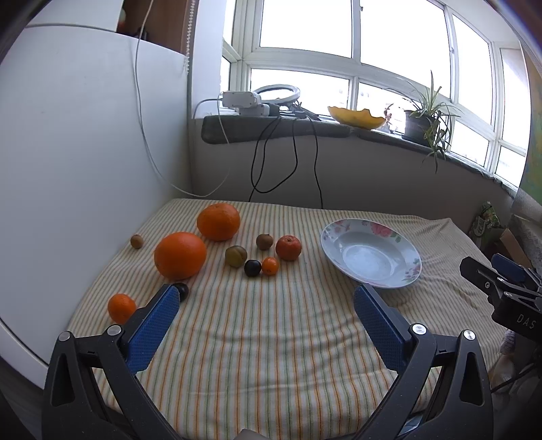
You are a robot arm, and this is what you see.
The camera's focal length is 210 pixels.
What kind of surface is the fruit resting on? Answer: A table with a striped cloth
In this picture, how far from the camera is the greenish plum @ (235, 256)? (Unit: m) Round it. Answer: 0.29
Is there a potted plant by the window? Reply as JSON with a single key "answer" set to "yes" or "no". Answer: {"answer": "yes"}
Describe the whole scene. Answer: Several round fruits, including orange, reddish, greenish and very dark ones, are spread over a striped tablecloth beside an empty white plate with a floral pattern. Behind the table are large bright windows, with a yellow bowl and a potted plant on the sill and black cables hanging down the wall. Dark gripper fingers with blue pads reach in from both sides at the bottom.
